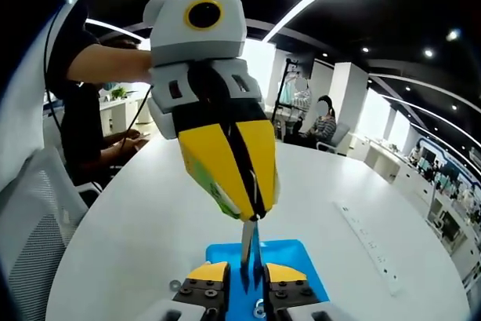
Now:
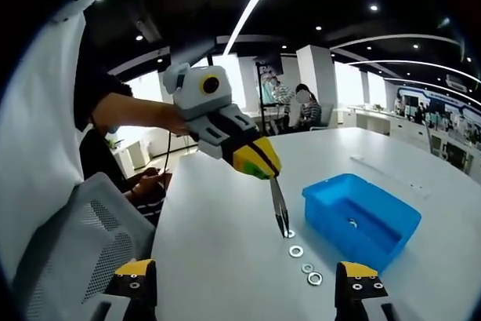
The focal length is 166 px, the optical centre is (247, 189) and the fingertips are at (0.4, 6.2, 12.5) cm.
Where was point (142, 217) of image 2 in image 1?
[79, 195]
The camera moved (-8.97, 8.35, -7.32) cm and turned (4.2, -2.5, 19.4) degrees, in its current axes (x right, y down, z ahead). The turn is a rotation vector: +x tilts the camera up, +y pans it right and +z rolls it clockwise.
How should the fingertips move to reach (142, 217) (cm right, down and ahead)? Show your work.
In image 1: (79, 195)
Lens distortion: too large to triangulate
Depth ≈ 27.3 cm
Right of the camera ≈ -20.3 cm
Down from the camera ≈ 5.4 cm
Offset = (right, down, depth) − fingertips = (-20.3, 5.4, 27.3) − (0.4, 6.2, 12.5) = (-20.7, -0.8, 14.8) cm
Between the fingers? no
